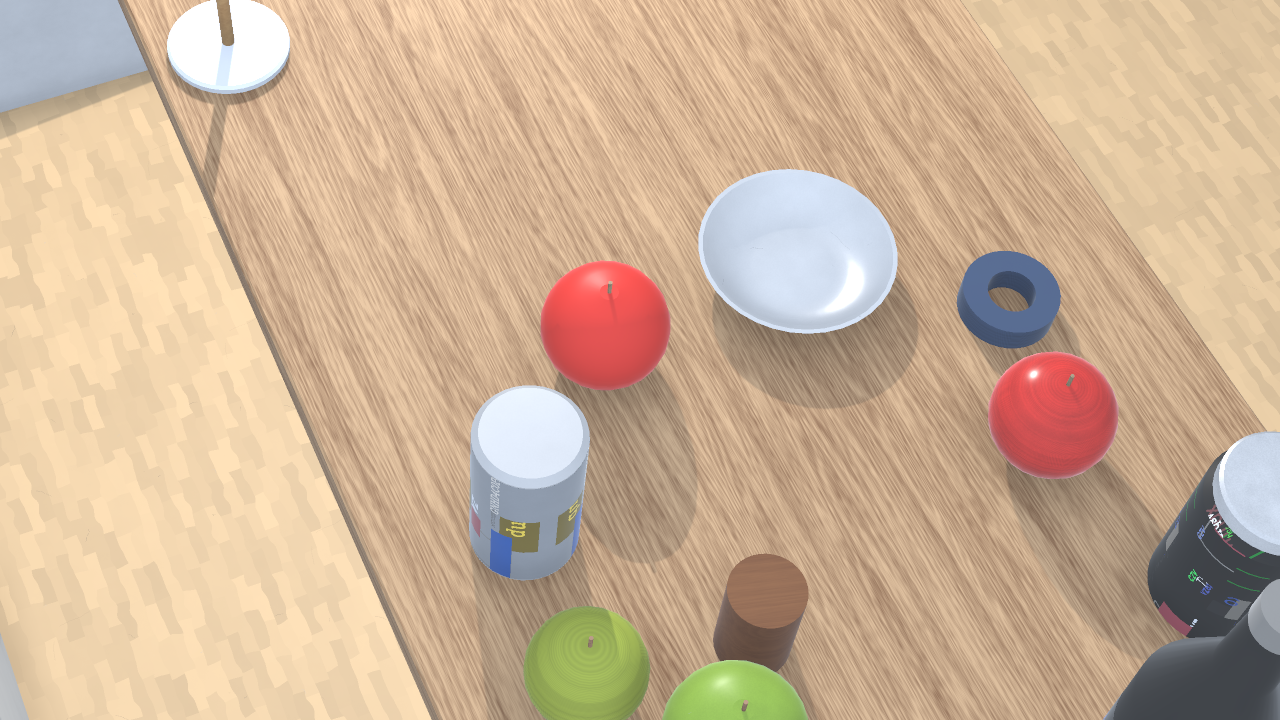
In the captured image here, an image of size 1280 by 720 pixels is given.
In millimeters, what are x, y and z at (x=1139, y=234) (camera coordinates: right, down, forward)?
(638, -160, 2544)

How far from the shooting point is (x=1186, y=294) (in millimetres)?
2499

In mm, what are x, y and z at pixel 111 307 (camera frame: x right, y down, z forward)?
(-627, -62, 2364)

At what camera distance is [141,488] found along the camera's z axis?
88.17 inches

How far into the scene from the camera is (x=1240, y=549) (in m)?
1.105

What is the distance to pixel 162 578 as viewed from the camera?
218.3 cm

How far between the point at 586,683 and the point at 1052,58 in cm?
180.5

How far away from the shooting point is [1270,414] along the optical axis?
2.413 m

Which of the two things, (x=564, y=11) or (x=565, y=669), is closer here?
(x=565, y=669)

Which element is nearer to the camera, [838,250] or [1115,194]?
[838,250]

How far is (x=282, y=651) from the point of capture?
2.149 m

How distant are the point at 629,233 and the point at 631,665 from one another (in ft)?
1.117

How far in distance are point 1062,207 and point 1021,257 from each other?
0.072m

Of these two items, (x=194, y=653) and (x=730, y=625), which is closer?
(x=730, y=625)

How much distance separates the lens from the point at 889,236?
1.312 meters

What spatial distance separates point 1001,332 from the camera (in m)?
1.289

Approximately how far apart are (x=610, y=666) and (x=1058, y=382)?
330mm
